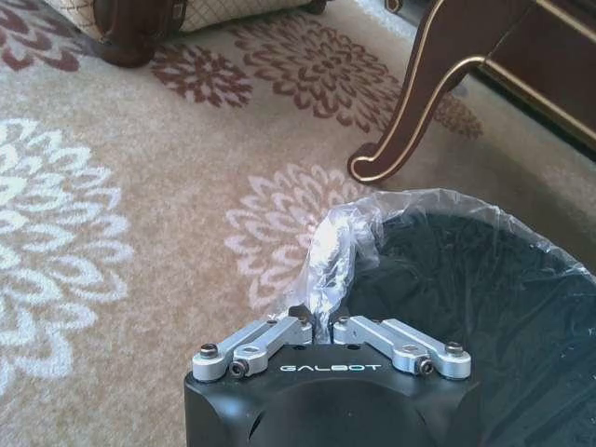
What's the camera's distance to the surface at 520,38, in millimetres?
499 mm
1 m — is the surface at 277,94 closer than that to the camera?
yes
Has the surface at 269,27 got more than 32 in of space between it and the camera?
yes
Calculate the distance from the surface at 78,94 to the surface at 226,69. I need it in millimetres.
321 mm
